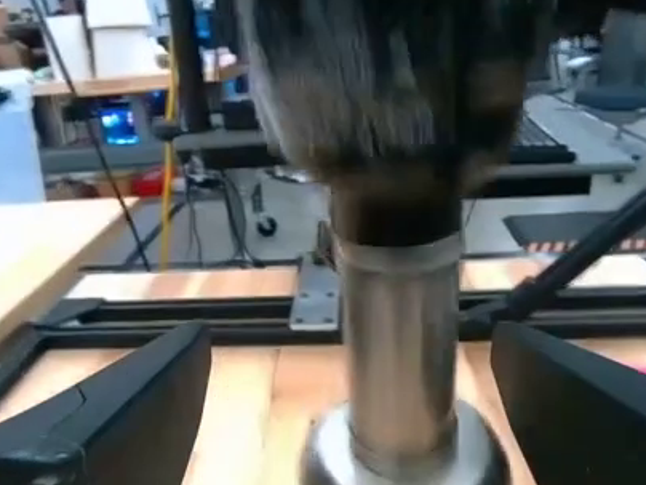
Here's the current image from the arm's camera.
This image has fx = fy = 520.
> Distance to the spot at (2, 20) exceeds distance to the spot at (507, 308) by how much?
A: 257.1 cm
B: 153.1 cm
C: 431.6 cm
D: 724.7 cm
B
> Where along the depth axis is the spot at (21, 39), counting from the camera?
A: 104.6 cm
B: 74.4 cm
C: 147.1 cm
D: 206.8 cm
D
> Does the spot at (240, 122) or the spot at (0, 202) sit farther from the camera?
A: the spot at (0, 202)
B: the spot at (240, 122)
B
